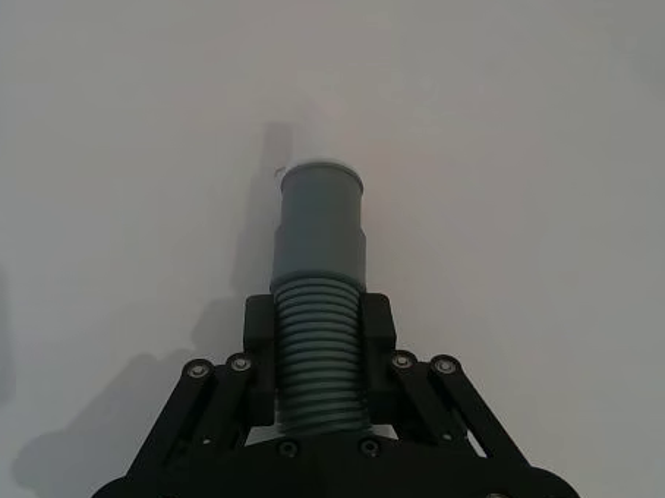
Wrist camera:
The depth of the point at x=259, y=46 is 20.9 centimetres.
The distance from the camera to the point at x=97, y=122 is 18.9 centimetres.
Looking at the point at x=519, y=494 and the point at x=582, y=435, the camera sits closer to the point at x=519, y=494.
Between the point at x=349, y=24 and the point at x=220, y=339, the greater distance from the camera belongs to the point at x=349, y=24.
The point at x=188, y=284 has a depth from the camera of 16.9 centimetres.
